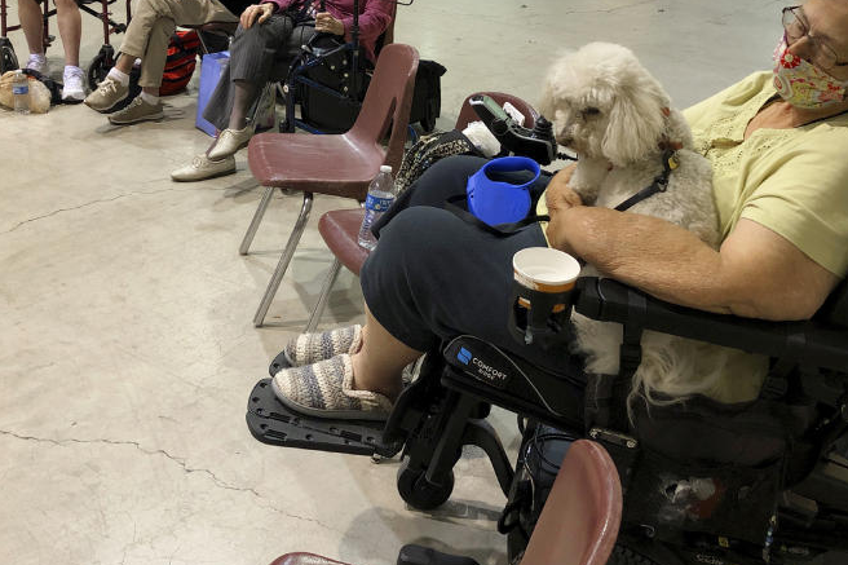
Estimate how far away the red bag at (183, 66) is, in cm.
468.4
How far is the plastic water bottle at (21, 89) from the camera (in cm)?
437.5
